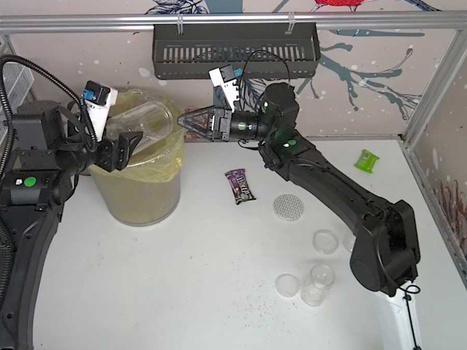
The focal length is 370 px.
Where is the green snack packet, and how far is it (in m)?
(366, 161), 1.158 m
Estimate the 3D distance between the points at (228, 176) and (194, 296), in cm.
37.9
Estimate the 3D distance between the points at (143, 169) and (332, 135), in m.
0.740
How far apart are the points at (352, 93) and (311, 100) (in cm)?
12.4
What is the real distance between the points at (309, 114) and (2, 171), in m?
0.938
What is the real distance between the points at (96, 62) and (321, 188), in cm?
75.2
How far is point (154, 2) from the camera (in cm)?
94.3
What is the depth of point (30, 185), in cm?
50.2
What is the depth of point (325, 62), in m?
1.072
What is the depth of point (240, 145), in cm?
77.1
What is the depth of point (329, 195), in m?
0.631
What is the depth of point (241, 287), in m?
0.918
